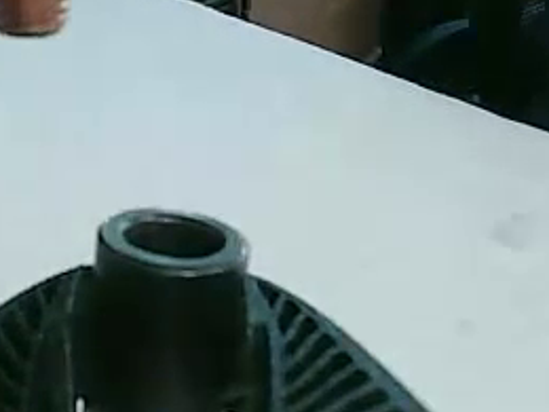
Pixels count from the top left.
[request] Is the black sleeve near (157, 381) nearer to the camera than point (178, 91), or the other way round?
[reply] The nearer one is the black sleeve near (157, 381).
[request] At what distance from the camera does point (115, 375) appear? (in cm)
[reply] Around 12.3 centimetres.
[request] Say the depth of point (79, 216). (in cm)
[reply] Somewhere near 36.7 centimetres.
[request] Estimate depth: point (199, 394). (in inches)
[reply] Its depth is about 4.9 inches.
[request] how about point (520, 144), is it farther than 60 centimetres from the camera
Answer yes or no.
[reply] no
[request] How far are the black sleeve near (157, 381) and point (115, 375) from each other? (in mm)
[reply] Around 6 millimetres.
